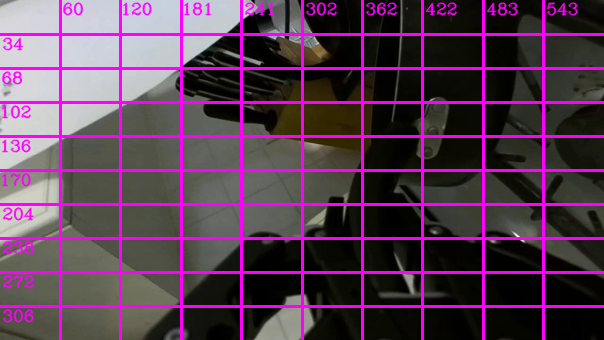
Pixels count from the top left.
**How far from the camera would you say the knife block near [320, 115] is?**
0.59 m or so.

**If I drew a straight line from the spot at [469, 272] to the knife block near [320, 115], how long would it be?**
Roughly 0.51 m.

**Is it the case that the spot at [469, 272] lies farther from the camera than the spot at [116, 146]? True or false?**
False.

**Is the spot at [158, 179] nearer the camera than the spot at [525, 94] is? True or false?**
False.

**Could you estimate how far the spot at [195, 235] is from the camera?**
It's about 0.73 m away.

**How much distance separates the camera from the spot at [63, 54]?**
Roughly 0.41 m from the viewpoint.

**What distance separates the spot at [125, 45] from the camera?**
Somewhere near 0.40 m.

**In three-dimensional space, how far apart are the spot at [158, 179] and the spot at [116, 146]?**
0.20 m or so.

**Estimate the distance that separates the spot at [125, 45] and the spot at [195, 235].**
I get 0.43 m.

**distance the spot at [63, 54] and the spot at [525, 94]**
About 0.53 m apart.

